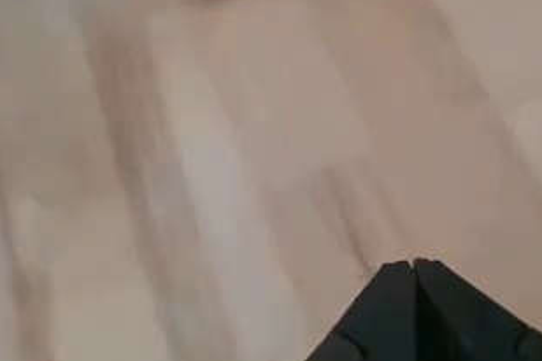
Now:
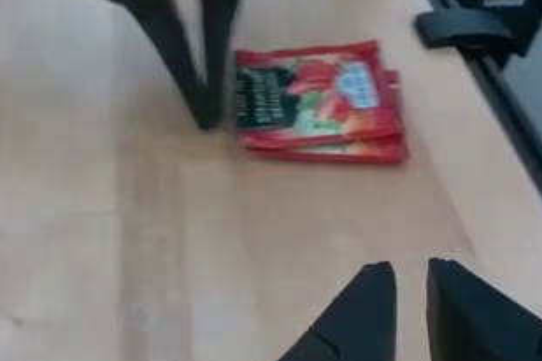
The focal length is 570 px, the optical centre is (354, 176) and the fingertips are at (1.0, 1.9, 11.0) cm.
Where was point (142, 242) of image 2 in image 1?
[123, 106]
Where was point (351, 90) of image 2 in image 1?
out of view
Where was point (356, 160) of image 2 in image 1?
out of view
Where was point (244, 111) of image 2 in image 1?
out of view
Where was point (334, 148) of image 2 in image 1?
out of view
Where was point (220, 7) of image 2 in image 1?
out of view
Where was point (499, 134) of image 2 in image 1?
out of view
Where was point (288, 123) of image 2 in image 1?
out of view
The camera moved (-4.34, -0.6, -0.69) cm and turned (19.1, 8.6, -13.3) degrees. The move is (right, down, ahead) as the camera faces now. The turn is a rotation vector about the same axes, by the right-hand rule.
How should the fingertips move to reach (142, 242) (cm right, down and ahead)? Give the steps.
In image 1: (123, 106)
Lens distortion: small
Without the rotation = (123, 106) rotated by (-19.1, -8.6, 13.3) degrees = (18, 232)
Disparity in x = 18 - 142 = -124 px
Pixels from centre = 18 - 354 = -336 px
Depth = (focal length * move right - pixels from centre * move ahead) / disparity = (570 * (-4.34) - (-336) * (-0.69)) / (-124) = (-2473.8 - 231.84) / (-124) = -2705.64 / (-124) = 21.8 cm
Right of the camera = (x - centre x) * depth / focal length = (142 - 354) * 21.8 / 570 = -8.1 cm
Down from the camera = (y - centre y) * depth / focal length = (242 - 176) * 21.8 / 570 = 2.5 cm
From the fingertips = (right, down, depth) - fingertips = (-8.1, 2.5, 21.8) - (1.0, 1.9, 11.0) = (-9.1, 0.6, 10.8) cm
Between the fingers? no
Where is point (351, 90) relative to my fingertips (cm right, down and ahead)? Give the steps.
In image 1: out of view, so can't triangulate
Depth ~ 27.1 cm
Right of the camera = (x - centre x) * depth / focal length = (351 - 354) * 27.1 / 570 = -0.1 cm
Down from the camera = (y - centre y) * depth / focal length = (90 - 176) * 27.1 / 570 = -4.1 cm
From the fingertips = (right, down, depth) - fingertips = (-0.1, -4.1, 27.1) - (1.0, 1.9, 11.0) = (-1.1, -6.0, 16.1) cm
Between the fingers? no
